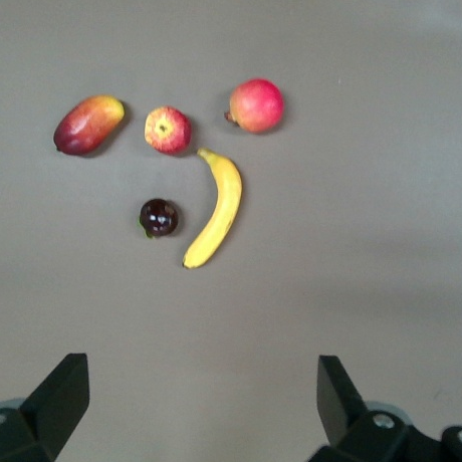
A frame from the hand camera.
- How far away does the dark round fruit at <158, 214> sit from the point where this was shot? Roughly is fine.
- about 23 inches
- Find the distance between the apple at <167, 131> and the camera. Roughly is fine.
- about 22 inches
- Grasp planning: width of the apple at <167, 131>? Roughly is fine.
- about 3 inches
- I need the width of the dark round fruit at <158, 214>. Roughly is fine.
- about 2 inches
